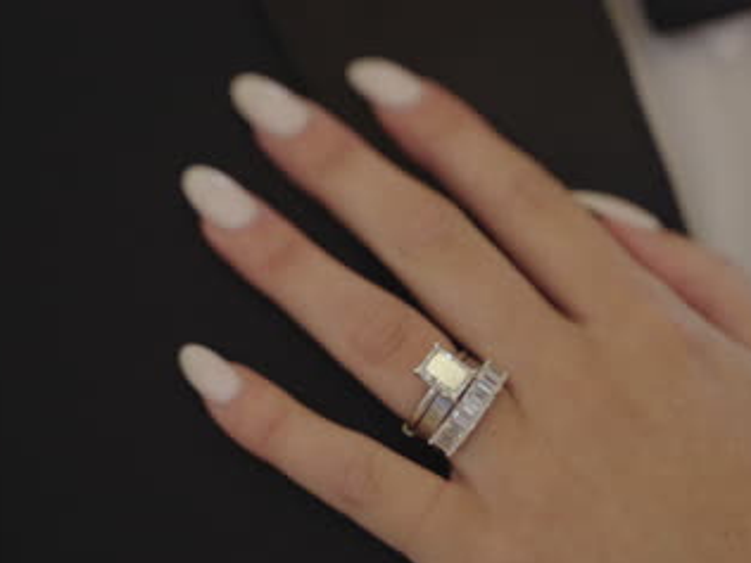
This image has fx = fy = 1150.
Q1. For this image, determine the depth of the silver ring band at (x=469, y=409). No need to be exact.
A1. Approx. 9 inches

